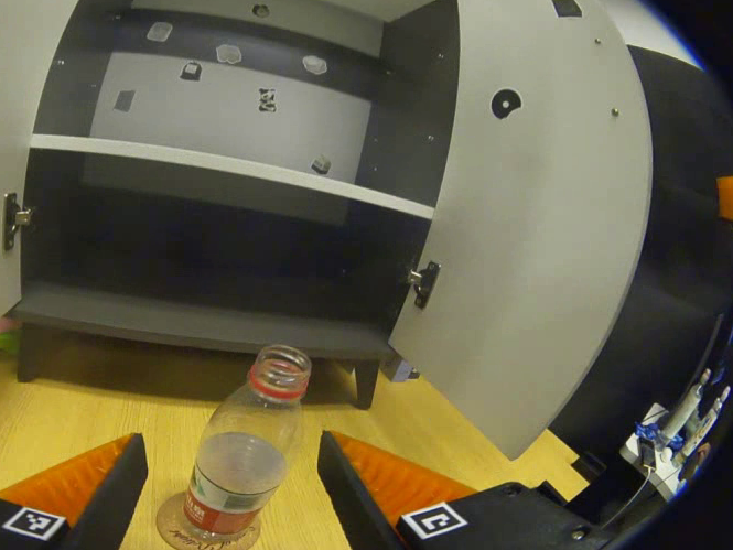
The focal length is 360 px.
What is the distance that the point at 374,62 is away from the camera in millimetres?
592

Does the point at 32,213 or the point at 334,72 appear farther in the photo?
the point at 334,72

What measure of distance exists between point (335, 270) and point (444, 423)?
35.9 centimetres

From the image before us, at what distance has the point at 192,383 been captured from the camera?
15.13 inches

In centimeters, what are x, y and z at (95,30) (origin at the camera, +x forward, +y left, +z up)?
(25.9, 31.6, 39.5)

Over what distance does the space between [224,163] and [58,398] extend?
34.2 cm

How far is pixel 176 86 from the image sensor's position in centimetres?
44.8

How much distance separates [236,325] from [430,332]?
0.220 meters

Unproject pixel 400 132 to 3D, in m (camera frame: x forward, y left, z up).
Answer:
(0.530, -0.071, 0.253)

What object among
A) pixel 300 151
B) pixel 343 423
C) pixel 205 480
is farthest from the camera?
pixel 300 151

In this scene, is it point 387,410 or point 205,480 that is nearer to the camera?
point 205,480

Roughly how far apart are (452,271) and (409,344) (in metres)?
0.109

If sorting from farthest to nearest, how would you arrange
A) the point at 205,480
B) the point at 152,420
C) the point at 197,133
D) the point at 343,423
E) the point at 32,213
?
the point at 197,133 → the point at 343,423 → the point at 152,420 → the point at 32,213 → the point at 205,480

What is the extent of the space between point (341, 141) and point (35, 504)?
68.0 centimetres

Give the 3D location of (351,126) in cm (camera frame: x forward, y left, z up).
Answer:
(61.7, 1.0, 31.5)

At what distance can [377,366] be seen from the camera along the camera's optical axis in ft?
1.557

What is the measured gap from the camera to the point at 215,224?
522 millimetres

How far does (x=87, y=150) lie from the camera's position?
21.7 centimetres

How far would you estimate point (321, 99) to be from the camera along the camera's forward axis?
0.573 meters

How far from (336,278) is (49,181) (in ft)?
1.598

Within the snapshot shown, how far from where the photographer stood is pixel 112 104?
404 mm

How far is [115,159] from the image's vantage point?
410 millimetres

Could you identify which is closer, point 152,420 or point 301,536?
point 301,536
